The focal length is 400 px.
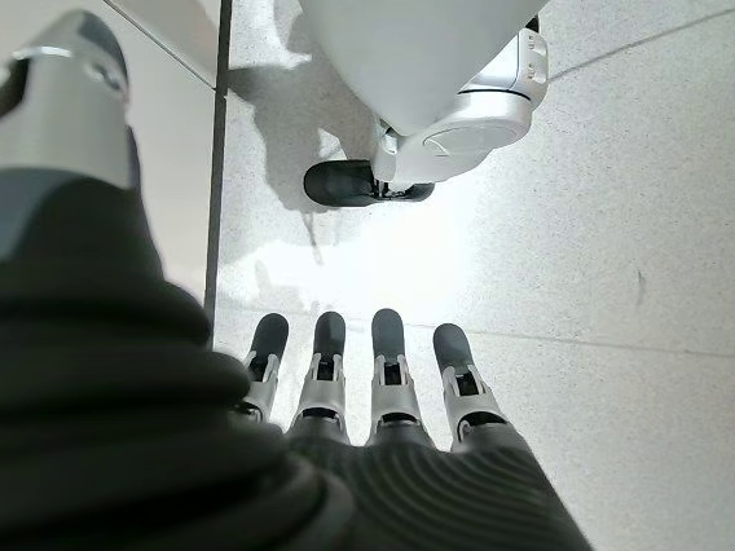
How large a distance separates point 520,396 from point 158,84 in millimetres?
605

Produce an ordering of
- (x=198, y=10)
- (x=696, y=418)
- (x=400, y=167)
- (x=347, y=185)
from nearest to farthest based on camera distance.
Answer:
(x=400, y=167) < (x=198, y=10) < (x=347, y=185) < (x=696, y=418)

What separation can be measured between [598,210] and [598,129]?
0.357 feet

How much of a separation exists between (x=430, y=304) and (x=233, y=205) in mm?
318

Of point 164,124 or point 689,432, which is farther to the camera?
point 689,432

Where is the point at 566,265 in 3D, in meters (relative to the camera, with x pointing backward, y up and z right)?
(-0.600, 0.016, 0.279)

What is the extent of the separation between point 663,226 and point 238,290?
601 mm

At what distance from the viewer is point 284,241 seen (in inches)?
22.70

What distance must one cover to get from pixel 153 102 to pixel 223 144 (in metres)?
0.199

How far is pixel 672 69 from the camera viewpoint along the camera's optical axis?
0.563 metres

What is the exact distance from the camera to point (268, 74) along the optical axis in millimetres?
530

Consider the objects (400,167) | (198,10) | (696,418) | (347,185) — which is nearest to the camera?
(400,167)

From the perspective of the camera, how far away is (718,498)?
671 mm

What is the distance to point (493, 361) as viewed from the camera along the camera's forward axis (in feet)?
2.037

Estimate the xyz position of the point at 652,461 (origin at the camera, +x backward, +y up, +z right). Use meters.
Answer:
(-0.657, -0.266, 0.412)

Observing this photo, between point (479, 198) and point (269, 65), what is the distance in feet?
1.120

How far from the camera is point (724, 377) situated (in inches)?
25.12

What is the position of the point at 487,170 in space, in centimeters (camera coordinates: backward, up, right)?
(-57.1, 14.9, 16.6)

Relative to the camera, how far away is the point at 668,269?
60.8 centimetres

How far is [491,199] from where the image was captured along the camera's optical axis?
579 millimetres

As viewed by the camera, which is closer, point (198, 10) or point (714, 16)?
point (198, 10)

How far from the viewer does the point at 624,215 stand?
592mm

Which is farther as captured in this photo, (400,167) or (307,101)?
(307,101)
